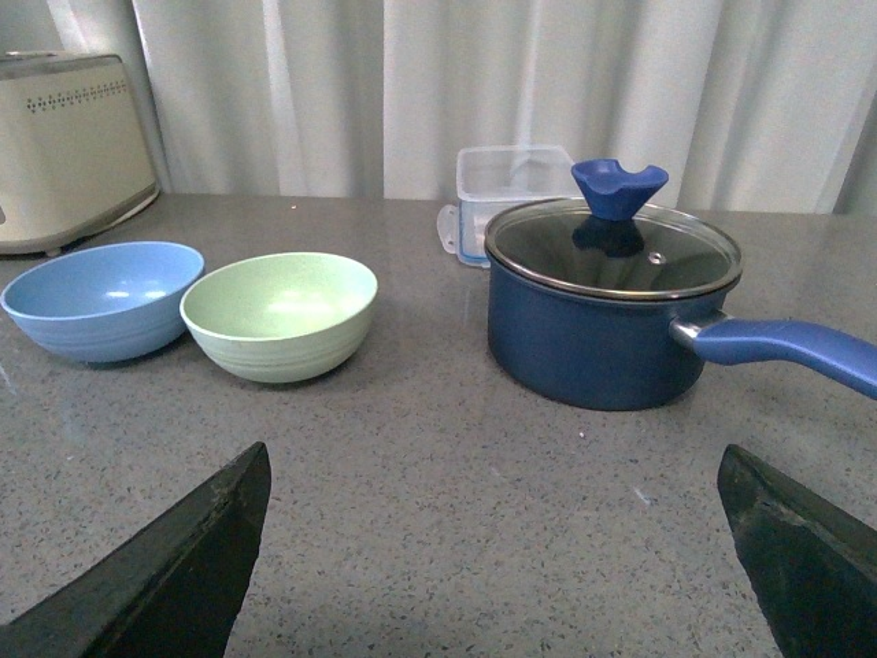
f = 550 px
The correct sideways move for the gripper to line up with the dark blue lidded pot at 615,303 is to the right.
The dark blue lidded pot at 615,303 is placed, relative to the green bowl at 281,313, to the right in this shot.
